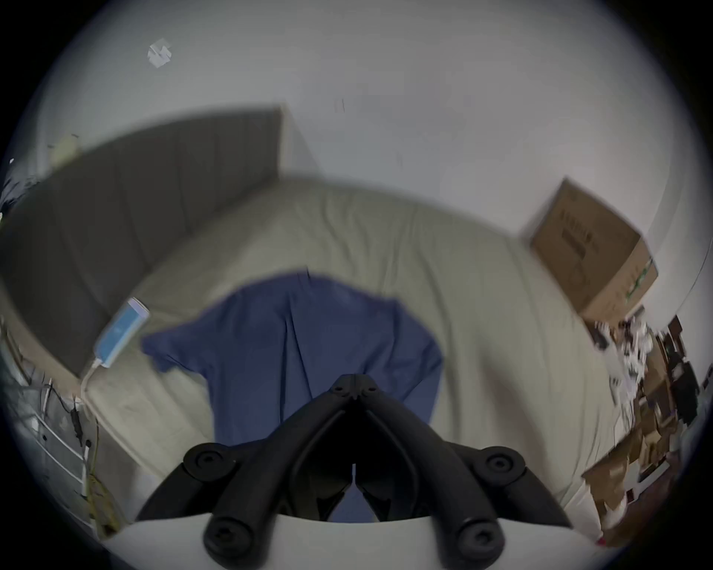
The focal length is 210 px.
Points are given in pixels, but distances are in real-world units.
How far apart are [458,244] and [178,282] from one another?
2.415 ft

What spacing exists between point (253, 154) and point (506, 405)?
1.117 metres

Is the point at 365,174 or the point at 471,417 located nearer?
the point at 471,417

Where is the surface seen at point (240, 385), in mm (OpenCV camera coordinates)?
(-160, 137, 242)

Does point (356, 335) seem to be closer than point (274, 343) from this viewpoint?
No

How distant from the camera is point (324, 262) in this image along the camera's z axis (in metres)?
0.430

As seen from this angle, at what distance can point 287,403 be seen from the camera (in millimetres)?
241

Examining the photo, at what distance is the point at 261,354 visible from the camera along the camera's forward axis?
0.278 m

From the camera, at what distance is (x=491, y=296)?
470mm

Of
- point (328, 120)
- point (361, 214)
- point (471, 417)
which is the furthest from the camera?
point (328, 120)

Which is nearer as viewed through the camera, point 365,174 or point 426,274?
point 426,274

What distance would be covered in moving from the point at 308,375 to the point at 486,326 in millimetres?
374

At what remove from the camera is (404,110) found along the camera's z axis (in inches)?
27.30

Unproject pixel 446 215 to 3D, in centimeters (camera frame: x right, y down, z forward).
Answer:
(34.9, -27.7, 74.7)

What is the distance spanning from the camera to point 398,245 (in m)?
0.520

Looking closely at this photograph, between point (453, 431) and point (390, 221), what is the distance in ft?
1.782

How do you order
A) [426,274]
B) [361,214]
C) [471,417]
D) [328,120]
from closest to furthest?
1. [471,417]
2. [426,274]
3. [361,214]
4. [328,120]

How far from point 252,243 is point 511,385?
62.5 cm

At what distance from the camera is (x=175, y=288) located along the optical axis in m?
0.312

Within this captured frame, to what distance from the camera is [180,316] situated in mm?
280

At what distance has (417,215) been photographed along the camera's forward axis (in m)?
0.671

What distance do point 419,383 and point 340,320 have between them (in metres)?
0.164

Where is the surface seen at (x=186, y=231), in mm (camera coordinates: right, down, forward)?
(-442, -142, 421)
